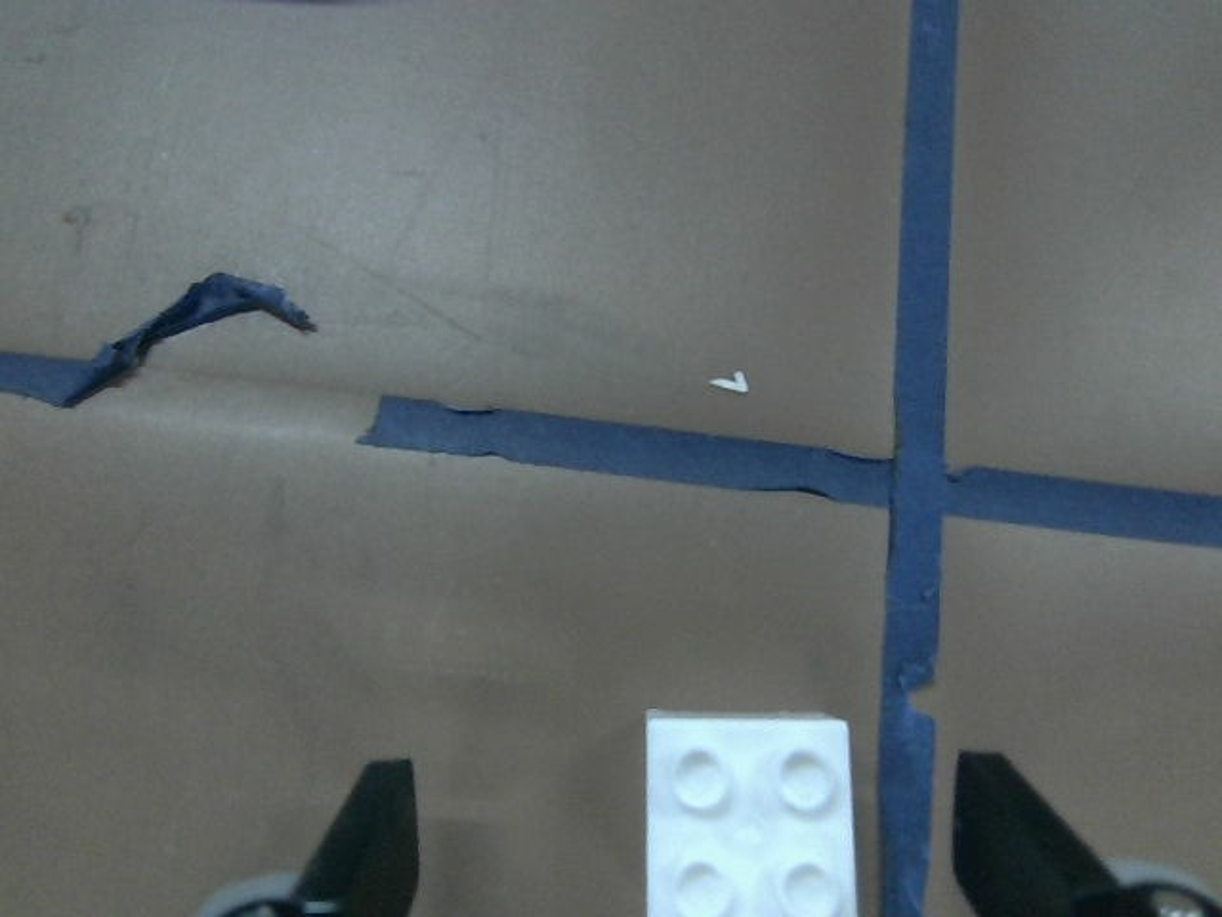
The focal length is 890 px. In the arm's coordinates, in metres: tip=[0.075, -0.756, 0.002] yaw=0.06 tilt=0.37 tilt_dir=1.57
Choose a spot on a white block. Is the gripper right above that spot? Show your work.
White block: at (749, 791)
Going straight down, the gripper lands at: (680, 778)
Gap right in the picture ≈ 0.009 m
Gap up in the picture ≈ 0.000 m
Picture right, in the arm's axes = (cos(yaw), sin(yaw)) = (cos(0.06), sin(0.06)) = (0.998, 0.060)
Picture up, in the arm's axes = (-sin(yaw), cos(yaw)) = (-0.060, 0.998)
Move = gap right * picture right + gap up * picture up = 0.009 * (0.998, 0.060) + 0.000 * (-0.060, 0.998) = (0.009, 0.001) m
Target = tip + move = (0.075, -0.756) + (0.009, 0.001) = (0.084, -0.755) m
Length of the move = sqrt(0.009^2 + 0.001^2) = 0.009 m
Lined up (within 0.02 m)? 0.009 < 0.02, so yes
